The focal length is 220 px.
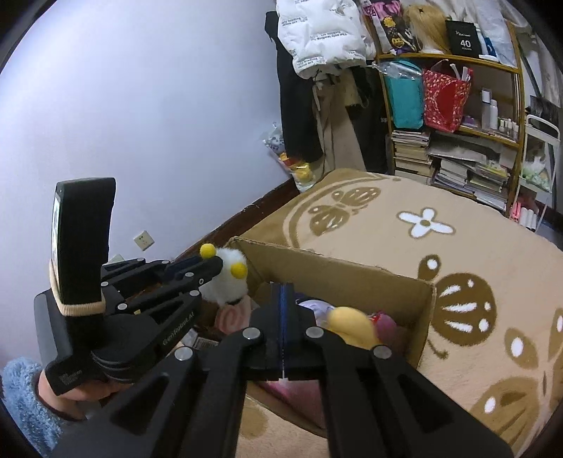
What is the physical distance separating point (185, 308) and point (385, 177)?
54.3cm

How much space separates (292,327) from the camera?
0.090 metres

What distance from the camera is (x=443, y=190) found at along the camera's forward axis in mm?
388

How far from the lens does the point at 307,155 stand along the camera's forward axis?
106.9 cm

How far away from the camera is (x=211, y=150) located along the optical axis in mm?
1028

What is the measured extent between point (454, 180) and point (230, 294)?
43.10 inches

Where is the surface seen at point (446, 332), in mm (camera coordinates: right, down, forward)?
(208, 124, 193)

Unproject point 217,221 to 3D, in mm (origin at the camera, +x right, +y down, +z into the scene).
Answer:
(-367, -73, 1220)

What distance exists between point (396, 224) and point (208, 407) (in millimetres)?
393

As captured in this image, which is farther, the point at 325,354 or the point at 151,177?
the point at 151,177

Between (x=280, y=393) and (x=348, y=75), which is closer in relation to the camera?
(x=280, y=393)

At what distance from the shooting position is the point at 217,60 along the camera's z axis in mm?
816

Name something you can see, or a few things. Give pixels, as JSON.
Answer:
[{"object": "fluffy blue sleeve", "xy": [21, 391]}]

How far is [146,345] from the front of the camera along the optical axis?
8.4 centimetres

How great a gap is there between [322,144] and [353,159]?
7.15 inches

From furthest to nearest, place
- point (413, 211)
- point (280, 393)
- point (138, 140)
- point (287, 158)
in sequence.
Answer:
point (287, 158)
point (138, 140)
point (413, 211)
point (280, 393)

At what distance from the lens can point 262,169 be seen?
1244 mm

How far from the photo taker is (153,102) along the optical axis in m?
0.752
